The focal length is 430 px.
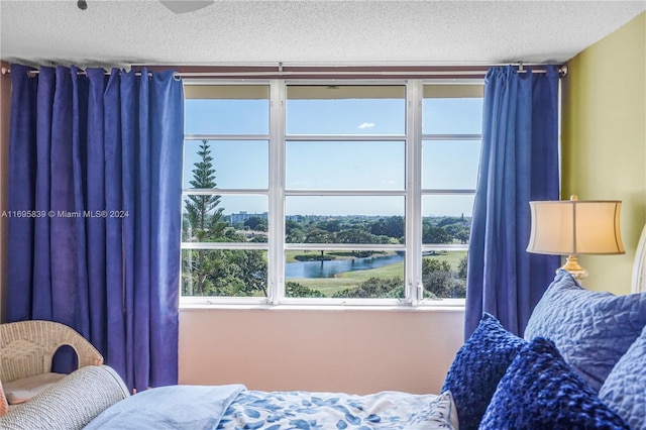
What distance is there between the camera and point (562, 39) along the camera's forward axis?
2559mm

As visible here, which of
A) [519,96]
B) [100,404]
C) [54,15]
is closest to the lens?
[100,404]

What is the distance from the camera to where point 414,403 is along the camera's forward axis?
1.64 m

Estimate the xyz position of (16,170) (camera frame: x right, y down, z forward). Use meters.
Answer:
(-2.05, -0.30, 2.87)

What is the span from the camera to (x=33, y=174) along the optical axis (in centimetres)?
293

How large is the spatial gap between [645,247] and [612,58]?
3.70 feet

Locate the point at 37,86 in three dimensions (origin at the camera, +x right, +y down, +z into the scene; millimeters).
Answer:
(-1940, -876, 2914)

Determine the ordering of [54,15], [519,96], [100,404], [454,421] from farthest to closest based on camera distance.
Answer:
[519,96] → [54,15] → [100,404] → [454,421]

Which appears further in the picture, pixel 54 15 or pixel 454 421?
pixel 54 15

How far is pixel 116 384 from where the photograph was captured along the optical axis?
5.94ft

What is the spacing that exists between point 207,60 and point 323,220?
4.52ft

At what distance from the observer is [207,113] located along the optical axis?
124 inches

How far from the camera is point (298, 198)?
3164 mm

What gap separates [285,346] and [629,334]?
7.38ft

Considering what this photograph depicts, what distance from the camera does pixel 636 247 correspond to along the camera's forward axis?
7.38 ft

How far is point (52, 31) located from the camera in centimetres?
246

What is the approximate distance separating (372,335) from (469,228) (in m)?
1.04

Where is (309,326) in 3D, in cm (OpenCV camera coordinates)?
(-9, 78, 298)

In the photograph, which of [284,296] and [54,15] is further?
[284,296]

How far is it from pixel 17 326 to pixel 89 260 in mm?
559

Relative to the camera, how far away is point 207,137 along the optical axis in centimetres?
315

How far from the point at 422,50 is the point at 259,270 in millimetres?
1869
